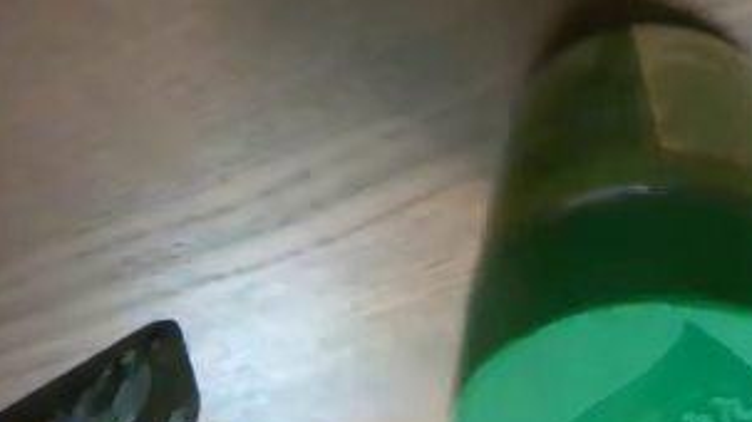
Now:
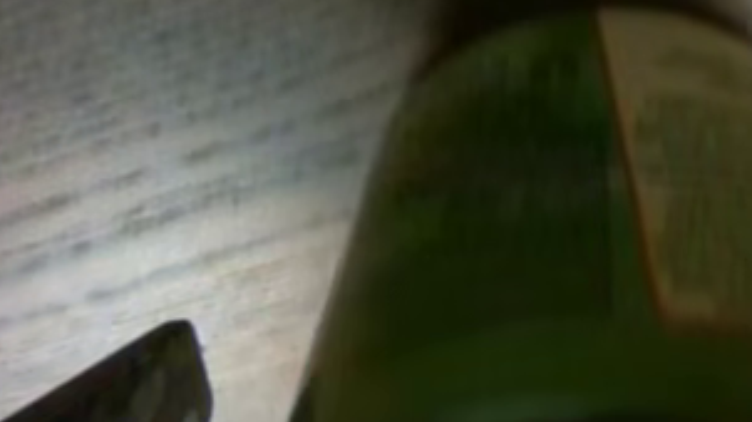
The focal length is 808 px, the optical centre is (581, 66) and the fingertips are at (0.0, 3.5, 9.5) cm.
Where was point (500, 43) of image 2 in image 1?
[579, 47]
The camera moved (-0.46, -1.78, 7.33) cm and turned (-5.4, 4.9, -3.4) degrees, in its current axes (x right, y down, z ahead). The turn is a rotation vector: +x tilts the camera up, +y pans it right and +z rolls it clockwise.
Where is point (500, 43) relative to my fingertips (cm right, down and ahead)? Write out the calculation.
Match in image 1: (579, 47)
Lens distortion: small
Corrected for the turn = (579, 47) rotated by (5.4, -4.9, 3.4) degrees = (513, -32)
Shift in y = -32 - 43 = -75 px
Pixels from centre = -32 - 66 = -98 px
Depth = (focal length * move down - pixels from centre * move ahead) / shift = (808 * (-1.78) - (-98) * 7.33) / (-75) = (-1438.24 - (-718.34)) / (-75) = -719.9 / (-75) = 9.6 cm
Right of the camera = (x - centre x) * depth / focal length = (500 - 581) * 9.6 / 808 = -1.0 cm
Down from the camera = (y - centre y) * depth / focal length = (43 - 66) * 9.6 / 808 = -0.3 cm
From the fingertips = (right, down, depth) - fingertips = (-1.0, -0.3, 9.6) - (0.0, 3.5, 9.5) = (-1.0, -3.8, 0.1) cm
Between the fingers? no
